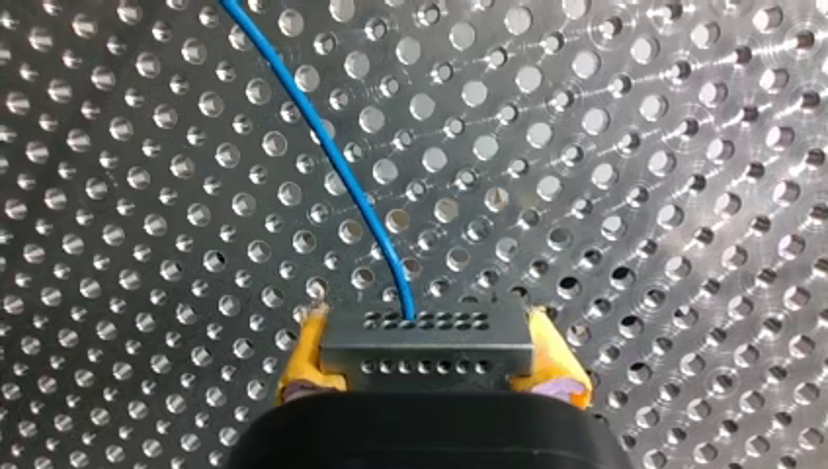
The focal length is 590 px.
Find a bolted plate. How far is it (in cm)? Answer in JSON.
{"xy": [582, 137], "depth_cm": 21.6}
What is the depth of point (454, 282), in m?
0.236
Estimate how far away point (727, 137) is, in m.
0.210
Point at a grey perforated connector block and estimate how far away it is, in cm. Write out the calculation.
Position in the image: (455, 350)
Edges: (323, 345), (532, 345)
Size in pixels = 532 - 323 = 209 px
True size ~ 4.1 cm
Distance from the camera = focal length * true size / size in pixels = 590 * 4.1 / 209 = 11.6 cm
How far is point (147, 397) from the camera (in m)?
0.269
